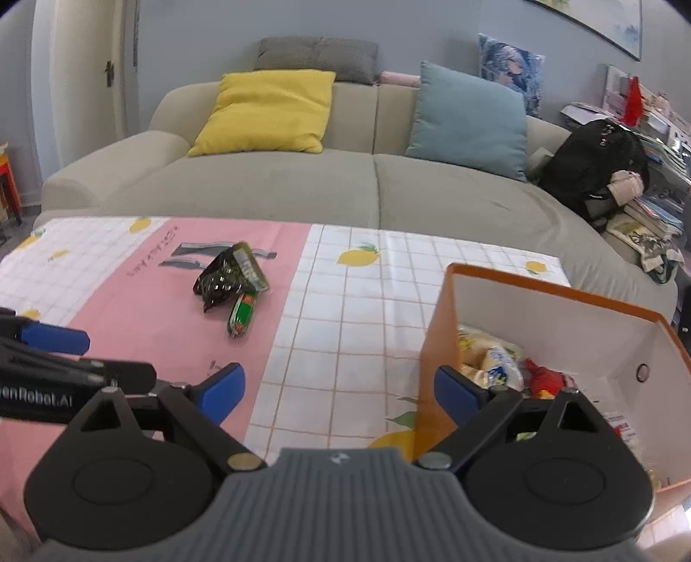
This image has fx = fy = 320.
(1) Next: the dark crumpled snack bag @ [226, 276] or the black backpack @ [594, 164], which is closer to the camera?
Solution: the dark crumpled snack bag
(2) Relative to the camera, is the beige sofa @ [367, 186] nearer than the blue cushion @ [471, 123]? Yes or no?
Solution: yes
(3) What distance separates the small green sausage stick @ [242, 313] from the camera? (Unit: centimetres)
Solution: roughly 34.8 cm
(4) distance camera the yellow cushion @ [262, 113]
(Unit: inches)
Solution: roughly 36.9 in
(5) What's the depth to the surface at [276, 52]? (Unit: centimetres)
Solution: roughly 105.7 cm
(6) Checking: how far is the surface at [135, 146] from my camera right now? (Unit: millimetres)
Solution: roughly 915 mm
